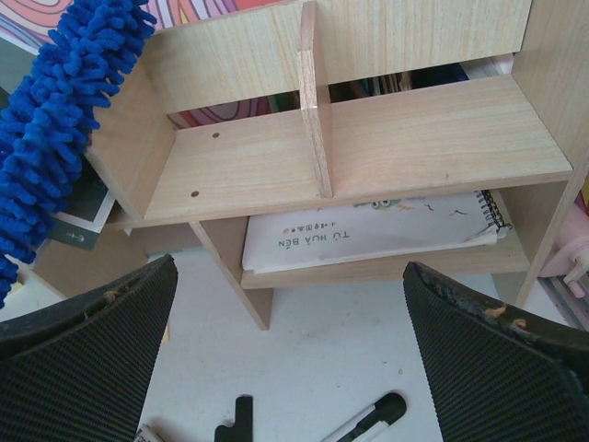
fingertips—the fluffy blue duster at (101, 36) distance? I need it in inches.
~9.6 in

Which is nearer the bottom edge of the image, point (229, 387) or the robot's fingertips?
point (229, 387)

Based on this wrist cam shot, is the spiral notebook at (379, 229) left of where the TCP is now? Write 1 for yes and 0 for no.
0

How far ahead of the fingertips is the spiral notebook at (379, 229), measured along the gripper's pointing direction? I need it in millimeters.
~178 mm

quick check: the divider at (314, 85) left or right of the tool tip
right

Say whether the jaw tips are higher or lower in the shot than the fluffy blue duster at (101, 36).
lower

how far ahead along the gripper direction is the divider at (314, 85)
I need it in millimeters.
~152 mm

